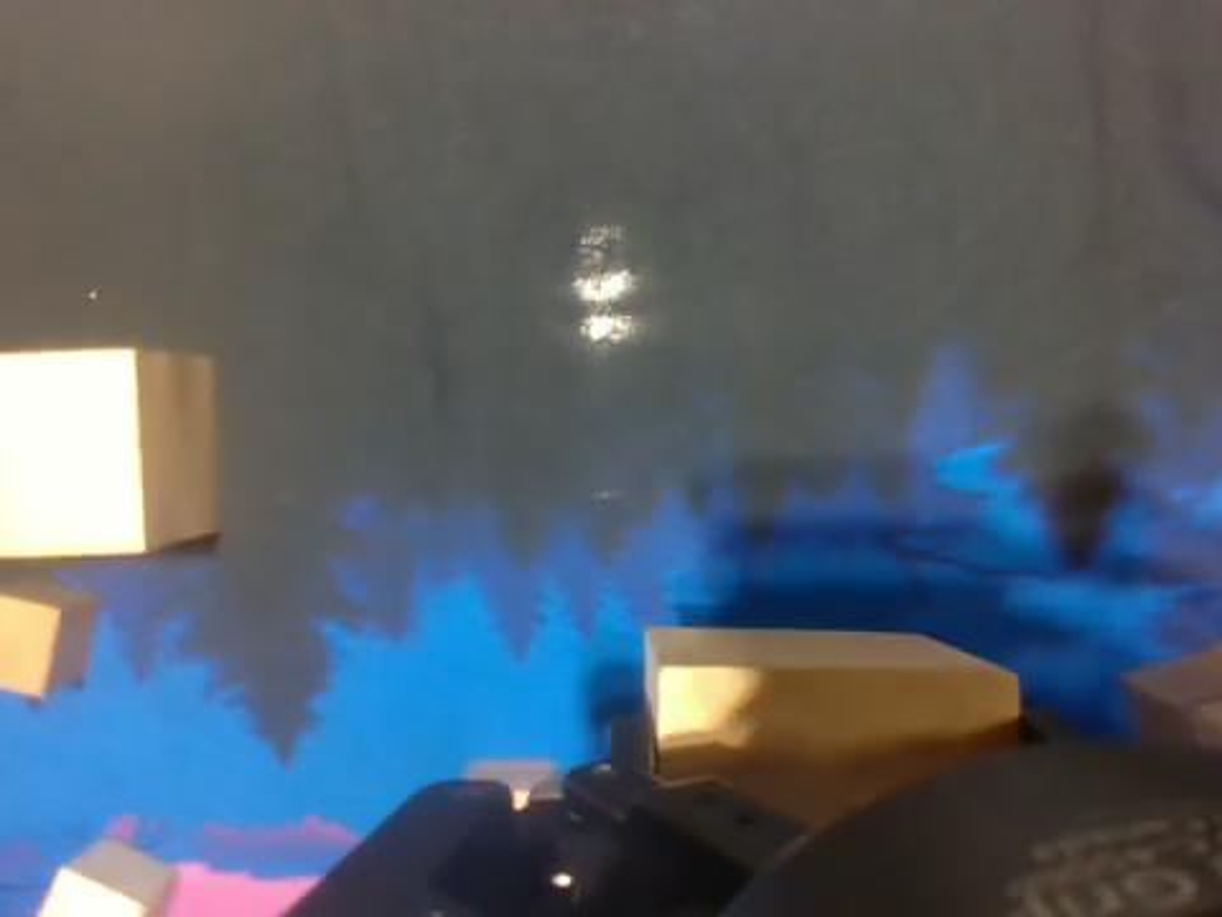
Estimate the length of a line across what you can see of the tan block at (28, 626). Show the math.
True size ~ 3.6 cm
Edge pixels: (14, 692), (39, 583)
Size in the image = sqrt((39 - 14)**2 + (692 - 583)**2) = 112 px
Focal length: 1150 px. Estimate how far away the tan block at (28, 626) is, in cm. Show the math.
Distance from the camera = focal length * true size / size in the image = 1150 * 3.6 / 112 = 37.0 cm
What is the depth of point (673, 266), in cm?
39.2
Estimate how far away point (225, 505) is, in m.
0.400
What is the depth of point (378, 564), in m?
0.401
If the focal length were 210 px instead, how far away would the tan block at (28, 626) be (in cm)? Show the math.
Distance from the camera = focal length * true size / size in the image = 210 * 3.6 / 112 = 6.8 cm
